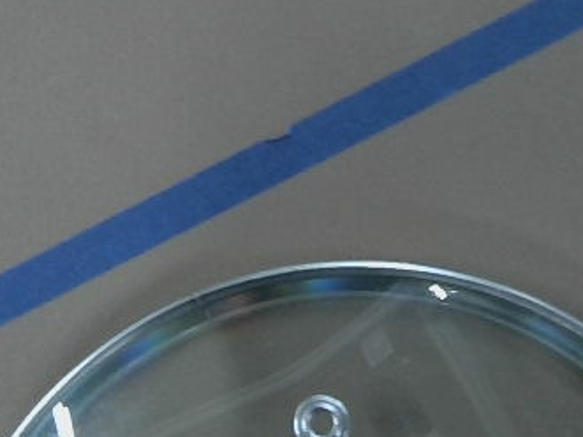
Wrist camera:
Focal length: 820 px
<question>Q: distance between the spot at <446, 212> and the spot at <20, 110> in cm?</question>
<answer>Roughly 9.7 cm.</answer>
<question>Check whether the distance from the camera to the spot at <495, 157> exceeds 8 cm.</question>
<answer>yes</answer>
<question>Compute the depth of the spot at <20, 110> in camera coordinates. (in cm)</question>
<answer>The depth is 18.1 cm.</answer>
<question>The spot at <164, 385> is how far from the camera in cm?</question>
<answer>About 18.2 cm.</answer>
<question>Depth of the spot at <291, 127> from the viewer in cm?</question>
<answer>That's 18.0 cm.</answer>
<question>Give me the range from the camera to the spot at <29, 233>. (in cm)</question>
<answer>Around 18.2 cm.</answer>
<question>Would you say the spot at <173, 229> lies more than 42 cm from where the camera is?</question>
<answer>no</answer>
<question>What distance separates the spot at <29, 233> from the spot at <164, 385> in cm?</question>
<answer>About 4.5 cm.</answer>
